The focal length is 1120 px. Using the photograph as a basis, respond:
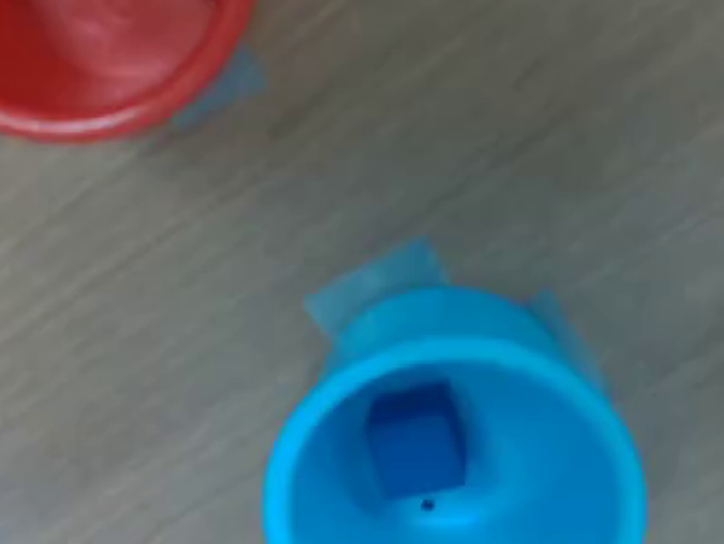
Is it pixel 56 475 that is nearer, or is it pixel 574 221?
pixel 574 221

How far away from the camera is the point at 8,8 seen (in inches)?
12.47

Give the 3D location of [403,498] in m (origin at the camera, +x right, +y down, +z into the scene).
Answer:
(0.013, 0.074, 0.363)

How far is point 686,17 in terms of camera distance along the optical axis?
1.069 feet

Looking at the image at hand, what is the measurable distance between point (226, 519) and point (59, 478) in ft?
0.19

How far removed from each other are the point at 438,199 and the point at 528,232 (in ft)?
0.10

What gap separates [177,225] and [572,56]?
0.13 m

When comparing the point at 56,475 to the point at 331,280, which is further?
the point at 56,475

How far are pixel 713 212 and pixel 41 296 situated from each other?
211 millimetres

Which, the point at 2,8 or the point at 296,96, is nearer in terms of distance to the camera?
the point at 2,8

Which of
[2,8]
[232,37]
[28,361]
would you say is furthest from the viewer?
[28,361]

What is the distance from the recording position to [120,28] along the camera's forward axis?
1.076 ft

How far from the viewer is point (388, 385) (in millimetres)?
351

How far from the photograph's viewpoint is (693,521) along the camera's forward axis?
371mm

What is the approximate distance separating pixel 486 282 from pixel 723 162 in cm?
7.9

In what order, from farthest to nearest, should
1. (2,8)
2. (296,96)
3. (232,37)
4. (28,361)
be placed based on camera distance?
(28,361) → (296,96) → (2,8) → (232,37)

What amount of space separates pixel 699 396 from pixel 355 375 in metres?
0.14

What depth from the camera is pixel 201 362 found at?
0.36 metres

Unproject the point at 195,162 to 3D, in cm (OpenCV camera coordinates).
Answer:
(-5.1, -3.3, 34.4)

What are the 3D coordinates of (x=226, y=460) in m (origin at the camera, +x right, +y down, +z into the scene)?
(-0.045, 0.063, 0.372)

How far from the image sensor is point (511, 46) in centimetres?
33.0

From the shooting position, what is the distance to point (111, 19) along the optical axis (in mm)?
327

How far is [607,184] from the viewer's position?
13.40 inches
